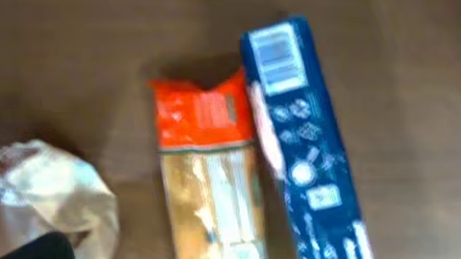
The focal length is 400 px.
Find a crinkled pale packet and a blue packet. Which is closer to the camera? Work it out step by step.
Crinkled pale packet: pixel (49, 190), depth ≈ 33.3 cm
Blue packet: pixel (301, 138), depth ≈ 28.4 cm
Comparison: 28.4 < 33.3
Closer to the camera: blue packet
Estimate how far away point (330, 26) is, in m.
0.356
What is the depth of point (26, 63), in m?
0.367
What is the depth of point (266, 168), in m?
0.359
